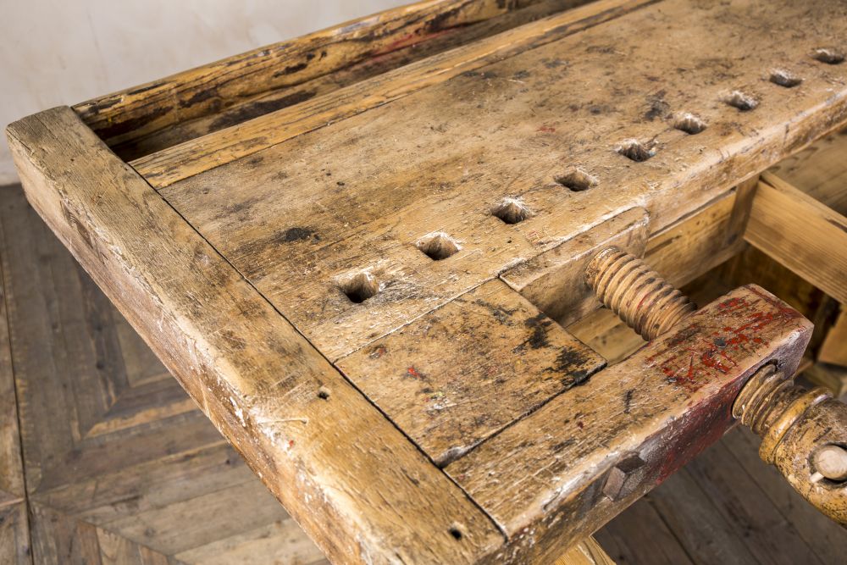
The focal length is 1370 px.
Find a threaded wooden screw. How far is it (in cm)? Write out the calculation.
Location: (636, 292)
Edges: (591, 260), (678, 322)
Size in the image = √((678 - 591)² + (322 - 260)²) = 107 px
Real size ≈ 11.0 cm
Distance from the camera = focal length · real size / size in the image = 1370 · 11.0 / 107 = 140.8 cm
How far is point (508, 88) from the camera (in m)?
1.710
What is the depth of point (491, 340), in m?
1.329
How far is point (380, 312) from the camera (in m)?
1.365
